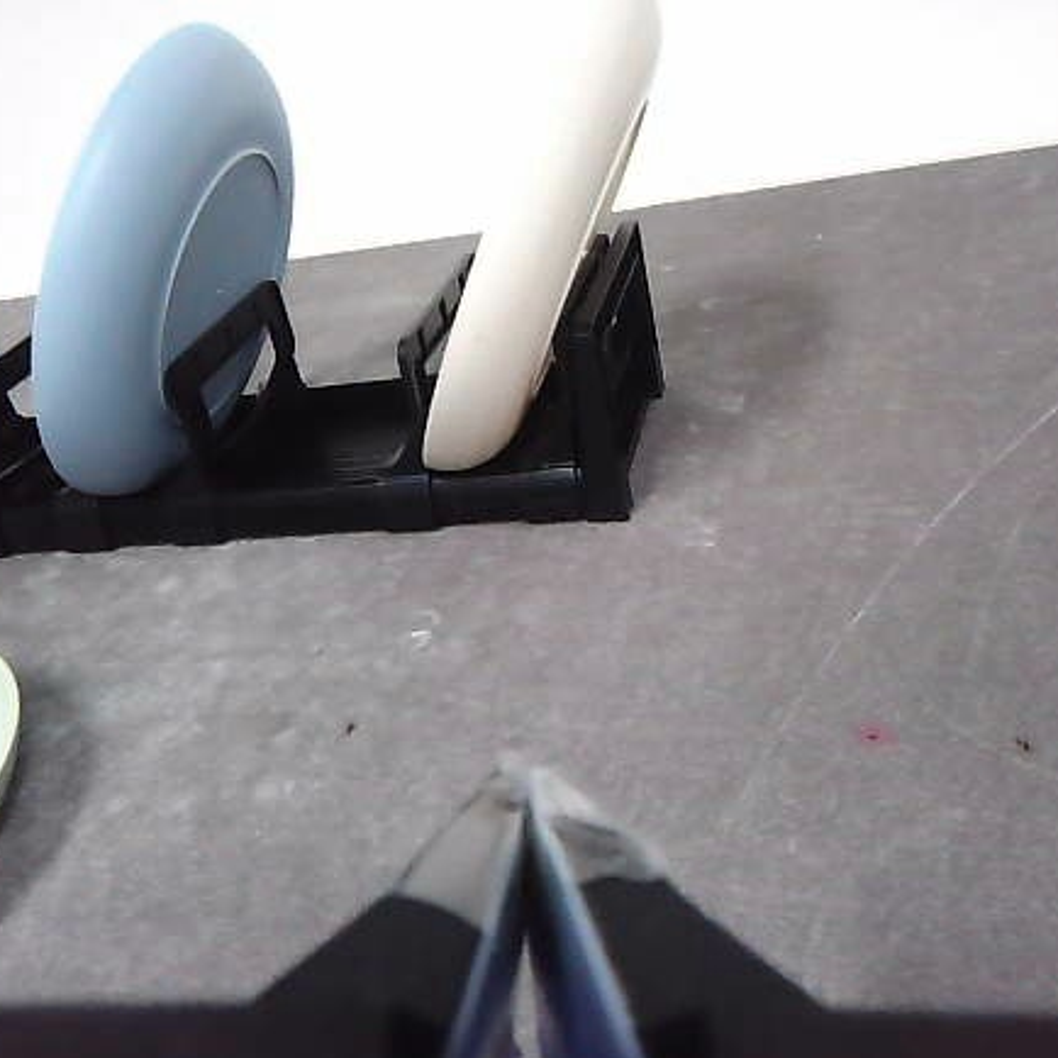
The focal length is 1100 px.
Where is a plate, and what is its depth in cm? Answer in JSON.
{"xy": [176, 213], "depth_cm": 38.9}
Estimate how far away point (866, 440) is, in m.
0.432
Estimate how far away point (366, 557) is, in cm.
44.1
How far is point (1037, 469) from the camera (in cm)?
39.0
